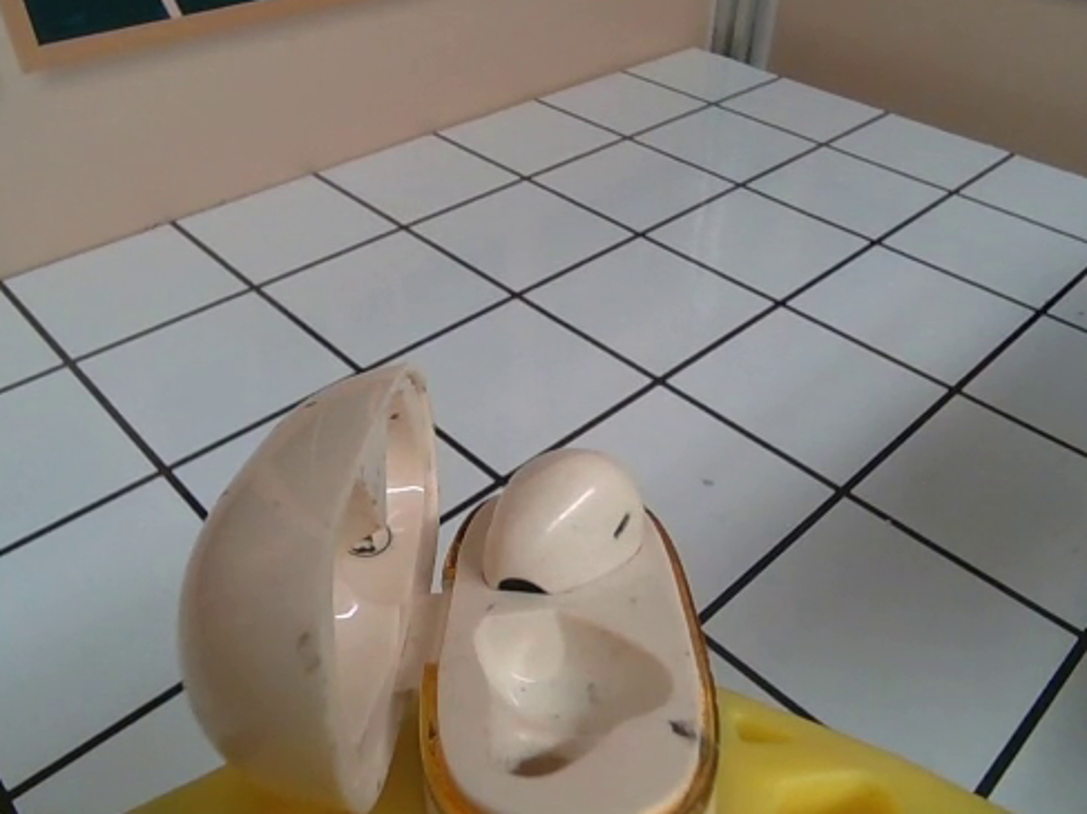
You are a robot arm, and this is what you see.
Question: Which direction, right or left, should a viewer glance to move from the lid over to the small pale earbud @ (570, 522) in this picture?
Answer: right

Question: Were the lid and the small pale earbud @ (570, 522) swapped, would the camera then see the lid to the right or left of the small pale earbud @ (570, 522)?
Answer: right

